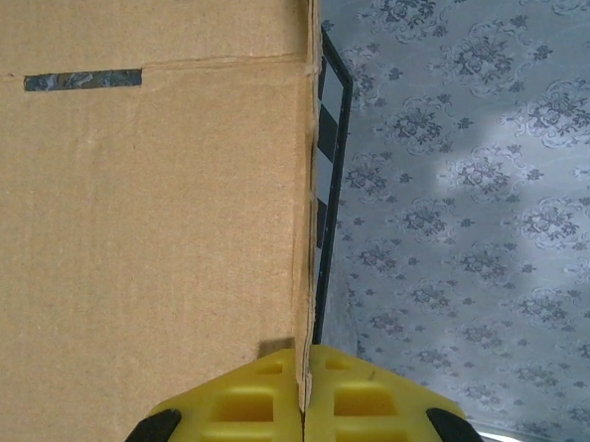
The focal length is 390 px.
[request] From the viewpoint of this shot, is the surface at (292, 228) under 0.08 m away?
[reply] No.
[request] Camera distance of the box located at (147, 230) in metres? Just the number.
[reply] 0.111
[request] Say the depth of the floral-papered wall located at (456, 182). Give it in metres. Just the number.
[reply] 0.425
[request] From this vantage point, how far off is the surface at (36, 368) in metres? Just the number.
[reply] 0.125
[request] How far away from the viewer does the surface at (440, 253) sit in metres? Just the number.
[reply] 0.477
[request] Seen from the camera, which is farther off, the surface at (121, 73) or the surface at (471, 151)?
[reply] surface at (471, 151)
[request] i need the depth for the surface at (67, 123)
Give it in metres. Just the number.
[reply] 0.116
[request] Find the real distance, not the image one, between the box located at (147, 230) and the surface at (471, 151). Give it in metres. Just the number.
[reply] 0.377
